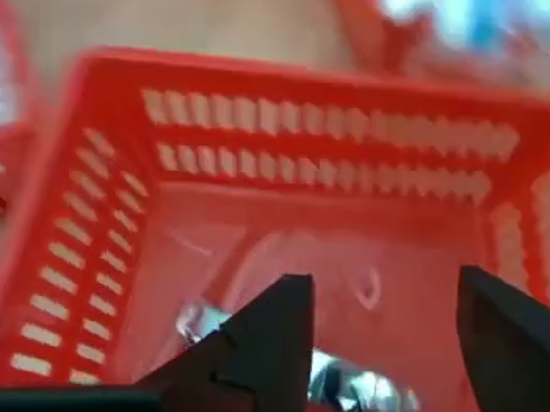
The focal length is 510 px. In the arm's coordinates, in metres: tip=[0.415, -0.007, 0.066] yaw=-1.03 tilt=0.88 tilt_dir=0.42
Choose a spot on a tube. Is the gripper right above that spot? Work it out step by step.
Tube: pixel (356, 387)
Spot straight below the gripper: (336, 354)
Gap right in the image: about 0.006 m
Gap up in the image: about -0.011 m
Image right, in the arm's axes = (cos(yaw), sin(yaw)) = (cos(-1.03), sin(-1.03)) = (0.515, -0.857)
Image up, in the arm's axes = (-sin(yaw), cos(yaw)) = (0.857, 0.515)
Move = gap right * image right + gap up * image up = 0.006 * (0.515, -0.857) + (-0.011) * (0.857, 0.515) = (-0.006, -0.011) m
New position = tip + move = (0.415, -0.007) + (-0.006, -0.011) = (0.409, -0.018) m
Distance to move = sqrt((-0.006)^2 + (-0.011)^2) = 0.013 m
Lined up (within 0.02 m)? 0.013 < 0.02, so yes
